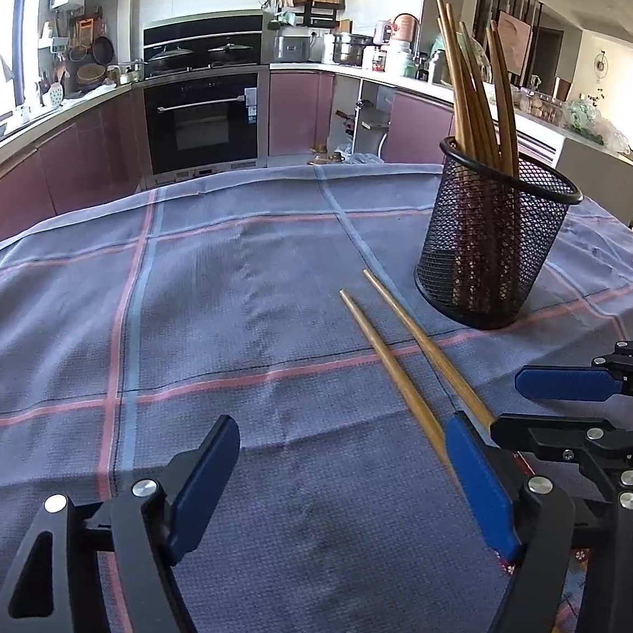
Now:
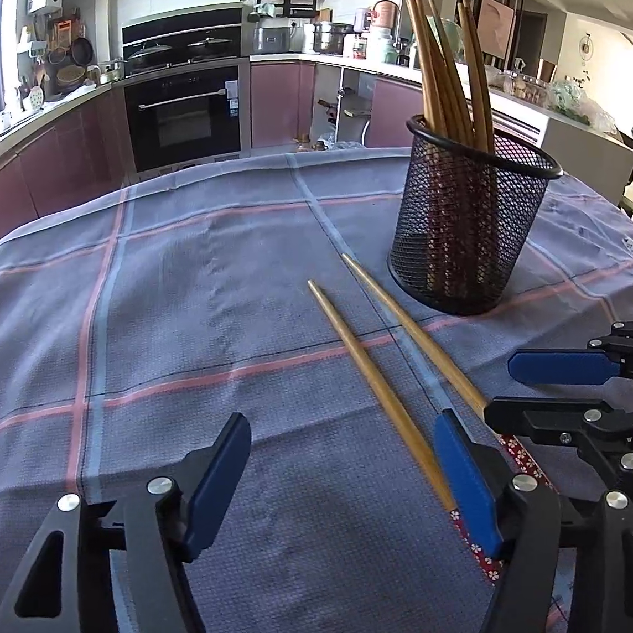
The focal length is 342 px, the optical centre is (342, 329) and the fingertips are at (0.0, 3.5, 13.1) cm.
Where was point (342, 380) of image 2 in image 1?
[374, 386]
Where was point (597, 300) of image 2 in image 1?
[609, 318]
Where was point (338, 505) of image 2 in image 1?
[370, 502]
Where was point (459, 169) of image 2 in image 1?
[487, 191]
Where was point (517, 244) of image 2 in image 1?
[538, 264]
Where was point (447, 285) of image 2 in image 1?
[471, 300]
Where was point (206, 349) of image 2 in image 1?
[243, 352]
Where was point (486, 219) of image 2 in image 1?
[510, 239]
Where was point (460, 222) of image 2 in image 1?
[486, 241]
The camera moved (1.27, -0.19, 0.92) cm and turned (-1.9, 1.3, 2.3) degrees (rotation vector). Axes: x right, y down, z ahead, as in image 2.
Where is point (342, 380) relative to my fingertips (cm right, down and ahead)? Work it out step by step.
Match in image 1: (374, 386)
Lens distortion: small
Without the rotation = (374, 386) rotated by (1.9, -1.3, -2.3) degrees = (368, 373)
Disparity in x = 368 - 342 = 26 px
Pixels from centre = 368 - 342 = 26 px
Depth = (focal length · move right - pixels from centre · move ahead) / disparity = (342 · 1.27 - 26 · 0.92) / 26 = (434.34 - 23.92) / 26 = 410.42 / 26 = 15.8 cm
Right of the camera = (x - centre x) · depth / focal length = (342 - 342) · 15.8 / 342 = 0.0 cm
Down from the camera = (y - centre y) · depth / focal length = (380 - 329) · 15.8 / 342 = 2.4 cm
From the fingertips = (right, down, depth) - fingertips = (0.0, 2.4, 15.8) - (0.0, 3.5, 13.1) = (0.0, -1.1, 2.7) cm
Between the fingers? no
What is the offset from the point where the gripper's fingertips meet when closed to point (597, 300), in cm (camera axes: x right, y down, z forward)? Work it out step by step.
Match in image 1: (609, 318)
Lens distortion: too large to triangulate
Depth by eye ≈ 21.1 cm
Right of the camera ≈ 19.9 cm
Down from the camera ≈ -2.3 cm
From the fingertips = (right, down, depth) - fingertips = (19.9, -2.3, 21.1) - (0.0, 3.5, 13.1) = (19.9, -5.8, 8.0) cm
Between the fingers? no
